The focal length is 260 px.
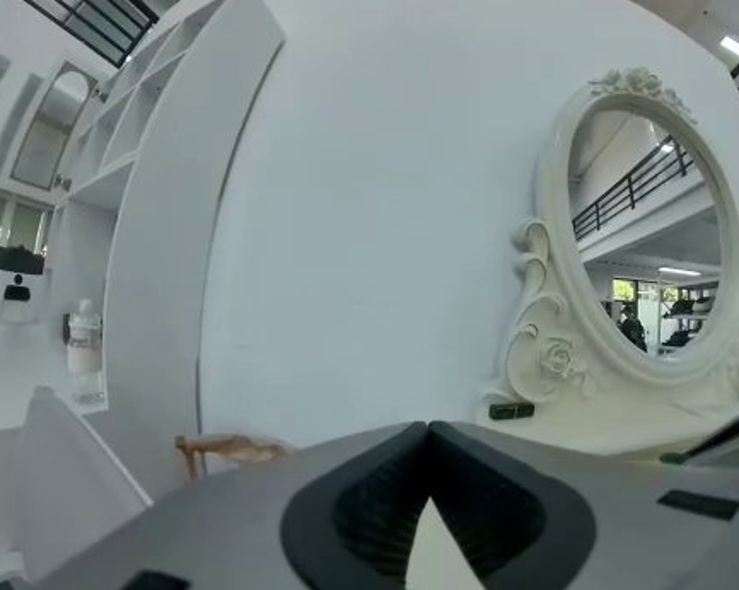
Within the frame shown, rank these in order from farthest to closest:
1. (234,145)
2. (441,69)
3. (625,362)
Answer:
(234,145)
(441,69)
(625,362)

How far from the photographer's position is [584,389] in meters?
0.32

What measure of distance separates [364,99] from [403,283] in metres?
0.47

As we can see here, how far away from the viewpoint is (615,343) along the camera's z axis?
0.960ft

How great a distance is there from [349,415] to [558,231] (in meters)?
0.51

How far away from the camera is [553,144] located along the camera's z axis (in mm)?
349

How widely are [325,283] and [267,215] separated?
0.23 meters

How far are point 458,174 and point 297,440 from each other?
650 mm

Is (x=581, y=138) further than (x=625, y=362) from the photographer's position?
Yes

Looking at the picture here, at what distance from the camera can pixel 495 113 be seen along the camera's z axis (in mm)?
438

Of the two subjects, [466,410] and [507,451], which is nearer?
[507,451]

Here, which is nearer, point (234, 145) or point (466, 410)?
point (466, 410)

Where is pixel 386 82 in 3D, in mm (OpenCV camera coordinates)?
(18, -522, 530)

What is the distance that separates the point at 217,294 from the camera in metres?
0.63

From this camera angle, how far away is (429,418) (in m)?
0.44

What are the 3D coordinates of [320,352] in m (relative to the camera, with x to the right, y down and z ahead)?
(-0.101, 0.115, 0.522)

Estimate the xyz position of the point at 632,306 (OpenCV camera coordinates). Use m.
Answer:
(0.469, 0.022, 0.316)

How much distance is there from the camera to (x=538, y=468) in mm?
56

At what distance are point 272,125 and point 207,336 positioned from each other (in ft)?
1.89

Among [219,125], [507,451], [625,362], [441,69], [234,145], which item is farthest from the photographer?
[234,145]

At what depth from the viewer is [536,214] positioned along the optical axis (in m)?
0.38

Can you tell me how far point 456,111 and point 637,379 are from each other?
0.64m

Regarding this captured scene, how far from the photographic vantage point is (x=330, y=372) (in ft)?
1.68
